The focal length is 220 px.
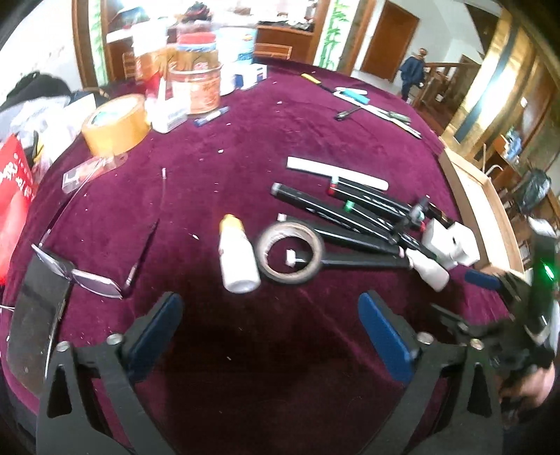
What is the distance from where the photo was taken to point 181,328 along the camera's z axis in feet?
0.487

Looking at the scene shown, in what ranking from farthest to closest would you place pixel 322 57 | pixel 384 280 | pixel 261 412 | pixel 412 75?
1. pixel 412 75
2. pixel 322 57
3. pixel 384 280
4. pixel 261 412

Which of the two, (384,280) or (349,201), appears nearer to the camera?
(384,280)

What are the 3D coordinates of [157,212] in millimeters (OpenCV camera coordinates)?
(-114, -18, 199)

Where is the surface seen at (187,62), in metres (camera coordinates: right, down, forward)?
(-0.114, -0.234, 0.217)

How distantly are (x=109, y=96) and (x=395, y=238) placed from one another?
590mm

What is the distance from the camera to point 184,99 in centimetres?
26.3

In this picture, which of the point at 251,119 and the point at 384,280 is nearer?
the point at 384,280

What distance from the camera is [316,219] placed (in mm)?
226

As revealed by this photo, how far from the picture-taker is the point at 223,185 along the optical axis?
0.755 feet

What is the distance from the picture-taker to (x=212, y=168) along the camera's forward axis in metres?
0.241

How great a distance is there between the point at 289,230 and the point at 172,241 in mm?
109

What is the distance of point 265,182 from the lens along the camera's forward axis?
0.242m

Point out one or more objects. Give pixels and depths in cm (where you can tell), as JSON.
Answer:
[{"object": "yellow tape roll", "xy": [115, 122], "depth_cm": 20.1}, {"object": "markers", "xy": [350, 217], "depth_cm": 21.9}, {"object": "dark slab", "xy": [35, 315]}, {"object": "black tape roll", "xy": [290, 252], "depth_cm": 18.8}, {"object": "orange-capped white bottle", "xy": [236, 259], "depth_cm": 16.4}]

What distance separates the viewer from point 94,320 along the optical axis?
13.2cm

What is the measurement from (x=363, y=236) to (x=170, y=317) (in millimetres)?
189

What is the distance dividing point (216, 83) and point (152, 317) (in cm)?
32.2

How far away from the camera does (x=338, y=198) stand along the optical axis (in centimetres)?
24.5
